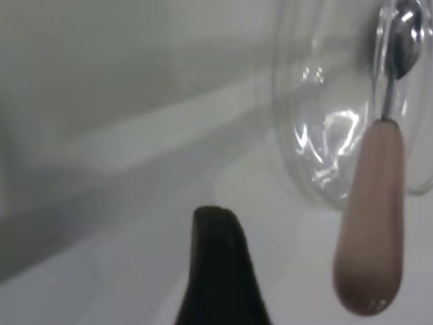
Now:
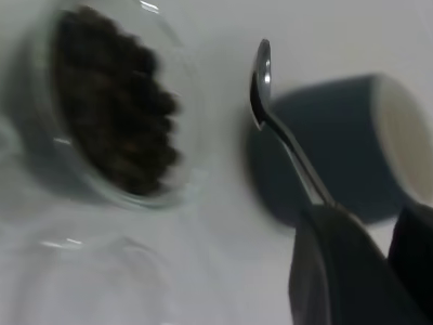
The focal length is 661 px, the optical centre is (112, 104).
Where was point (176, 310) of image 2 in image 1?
[426, 62]
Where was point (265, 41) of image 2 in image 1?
out of view
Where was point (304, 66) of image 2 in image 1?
out of view
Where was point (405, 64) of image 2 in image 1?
out of view
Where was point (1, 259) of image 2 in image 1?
out of view
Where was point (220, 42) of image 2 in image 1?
out of view
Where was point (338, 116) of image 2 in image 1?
out of view
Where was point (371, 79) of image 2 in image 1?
out of view
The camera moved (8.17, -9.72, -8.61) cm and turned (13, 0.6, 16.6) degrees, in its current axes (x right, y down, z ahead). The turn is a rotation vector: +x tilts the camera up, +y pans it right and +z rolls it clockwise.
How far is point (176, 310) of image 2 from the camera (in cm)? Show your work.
In image 1: (426, 62)
Lens distortion: small
Corrected for the turn = (426, 62) rotated by (-13, -0.6, -16.6) degrees = (413, 124)
Parallax in x = 413 − 176 = 237 px
Pixels from centre = 413 − 112 = 301 px
Depth = (focal length × move right − pixels from centre × move ahead) / parallax = (661 × 8.17 − 301 × (-8.61)) / 237 = (5400.37 − (-2591.61)) / 237 = 7991.98 / 237 = 33.7 cm
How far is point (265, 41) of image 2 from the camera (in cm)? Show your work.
In image 1: out of view, so can't triangulate
Depth ≈ 48.1 cm
